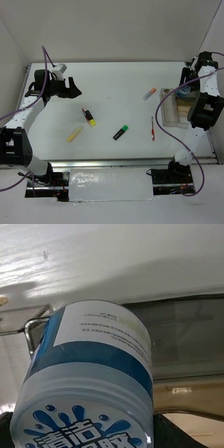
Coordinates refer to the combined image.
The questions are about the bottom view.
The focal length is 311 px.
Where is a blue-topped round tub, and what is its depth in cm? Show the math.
Position in the image: (83, 431)
Endpoints: (20, 389), (151, 389)
Apparent span = 151 - 20 = 131 px
Physical span ≈ 5.7 cm
Distance from the camera = focal length × physical span / apparent span = 311 × 5.7 / 131 = 13.5 cm
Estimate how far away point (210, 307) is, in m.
0.225
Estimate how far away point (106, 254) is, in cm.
21.8
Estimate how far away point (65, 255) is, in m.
0.221
